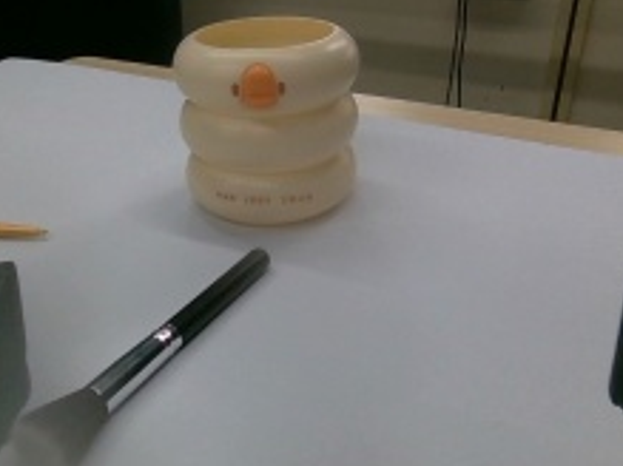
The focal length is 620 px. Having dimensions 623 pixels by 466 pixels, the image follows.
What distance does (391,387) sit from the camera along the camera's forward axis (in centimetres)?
24.3

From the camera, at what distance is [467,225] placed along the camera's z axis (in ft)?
1.15

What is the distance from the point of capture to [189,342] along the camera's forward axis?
10.44 inches

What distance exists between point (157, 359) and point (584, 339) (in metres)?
0.18

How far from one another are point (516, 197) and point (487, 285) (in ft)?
0.32

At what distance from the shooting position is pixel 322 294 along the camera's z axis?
0.977 feet

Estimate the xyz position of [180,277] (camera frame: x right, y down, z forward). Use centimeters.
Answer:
(-6.7, 2.2, 31.0)

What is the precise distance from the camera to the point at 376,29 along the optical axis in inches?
62.91

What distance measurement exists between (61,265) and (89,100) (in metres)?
0.28

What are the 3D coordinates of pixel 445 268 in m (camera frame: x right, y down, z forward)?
(0.066, 0.018, 0.315)

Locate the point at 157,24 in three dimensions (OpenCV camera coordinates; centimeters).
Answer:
(-36.6, -49.7, 144.8)

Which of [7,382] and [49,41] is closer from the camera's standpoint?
[7,382]

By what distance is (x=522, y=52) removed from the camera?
58.65 inches

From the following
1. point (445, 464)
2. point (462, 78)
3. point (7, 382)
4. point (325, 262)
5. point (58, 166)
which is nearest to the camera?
point (7, 382)

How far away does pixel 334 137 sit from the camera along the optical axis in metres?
0.34

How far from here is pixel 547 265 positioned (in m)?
0.32

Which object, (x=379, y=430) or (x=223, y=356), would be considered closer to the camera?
(x=379, y=430)

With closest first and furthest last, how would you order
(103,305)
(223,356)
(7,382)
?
(7,382) < (223,356) < (103,305)

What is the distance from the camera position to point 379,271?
314 mm

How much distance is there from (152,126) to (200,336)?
0.27 meters

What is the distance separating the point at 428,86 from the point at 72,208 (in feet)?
4.45

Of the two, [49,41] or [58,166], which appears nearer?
[58,166]

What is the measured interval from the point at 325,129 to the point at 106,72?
1.282 ft
